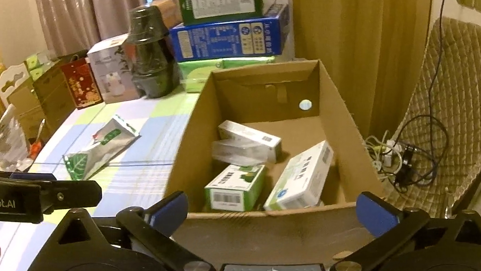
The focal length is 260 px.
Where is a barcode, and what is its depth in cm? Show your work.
Position in the image: (218, 197)
Endpoints: (213, 197), (240, 199)
Size in pixels = √((240 - 213)² + (199 - 197)²) = 27 px
Real size ≈ 3.3 cm
Depth = focal length × real size / size in pixels = 260 × 3.3 / 27 = 31.8 cm
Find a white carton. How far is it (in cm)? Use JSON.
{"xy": [229, 130], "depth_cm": 46.2}
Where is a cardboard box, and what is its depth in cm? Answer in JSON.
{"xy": [262, 97], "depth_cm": 50.9}
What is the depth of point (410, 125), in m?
0.81
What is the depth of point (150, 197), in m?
0.40
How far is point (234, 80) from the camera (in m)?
0.48
